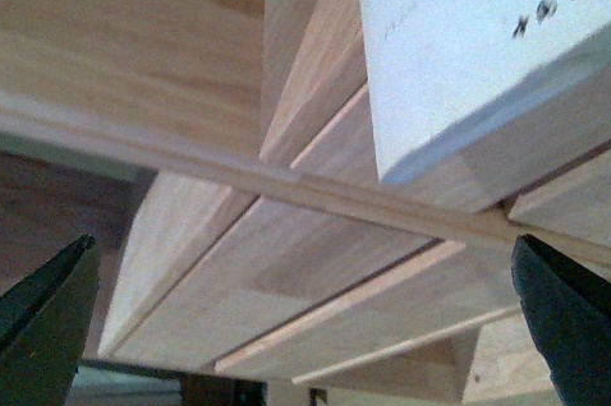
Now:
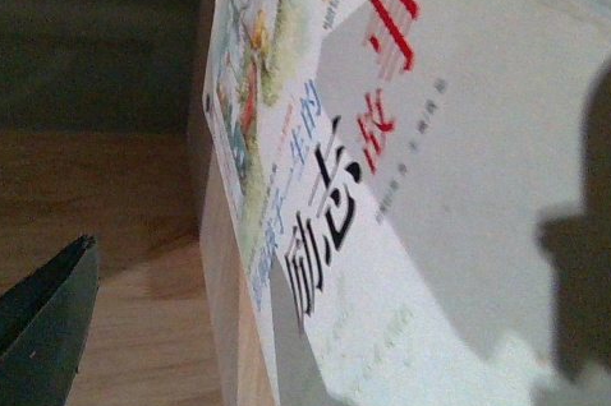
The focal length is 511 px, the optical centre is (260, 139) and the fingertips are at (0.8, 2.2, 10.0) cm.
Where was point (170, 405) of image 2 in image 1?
[218, 82]
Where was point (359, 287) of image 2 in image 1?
out of view
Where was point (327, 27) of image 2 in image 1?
out of view
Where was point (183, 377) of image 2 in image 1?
[231, 67]
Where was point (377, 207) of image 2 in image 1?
out of view
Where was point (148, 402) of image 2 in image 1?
[201, 73]
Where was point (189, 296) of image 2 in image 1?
[248, 14]
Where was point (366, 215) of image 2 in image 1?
out of view
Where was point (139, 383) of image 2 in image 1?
[195, 58]
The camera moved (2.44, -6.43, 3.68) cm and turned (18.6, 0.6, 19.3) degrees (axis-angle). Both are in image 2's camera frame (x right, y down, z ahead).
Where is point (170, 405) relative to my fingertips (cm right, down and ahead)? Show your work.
Same point in image 1: (218, 82)
Lens distortion: small
Corrected for the turn = (218, 82) rotated by (-18.6, -0.6, -19.3) degrees = (223, 265)
Shift in y = 265 − 405 = -140 px
Pixels from centre = 265 − 139 = 126 px
Depth = (focal length × move down − pixels from centre × move ahead) ÷ shift = (511 × (-6.43) − 126 × 3.68) ÷ (-140) = (-3285.73 − 463.68) ÷ (-140) = -3749.41 ÷ (-140) = 26.8 cm
Right of the camera ≈ -4.8 cm
Down from the camera ≈ 14.1 cm
From the fingertips = (right, down, depth) − fingertips = (-4.8, 14.1, 26.8) − (0.8, 2.2, 10.0) = (-5.6, 11.9, 16.8) cm
Between the fingers? no
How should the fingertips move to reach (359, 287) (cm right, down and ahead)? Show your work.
Same point in image 1: out of view, so can't triangulate
Depth by eye ≈ 9.1 cm
Right of the camera = (x − centre x) × depth ÷ focal length = (359 − 260) × 9.1 ÷ 511 = 1.8 cm
Down from the camera = (y − centre y) × depth ÷ focal length = (287 − 139) × 9.1 ÷ 511 = 2.6 cm
From the fingertips = (right, down, depth) − fingertips = (1.8, 2.6, 9.1) − (0.8, 2.2, 10.0) = (1.0, 0.4, -0.9) cm
Between the fingers? yes
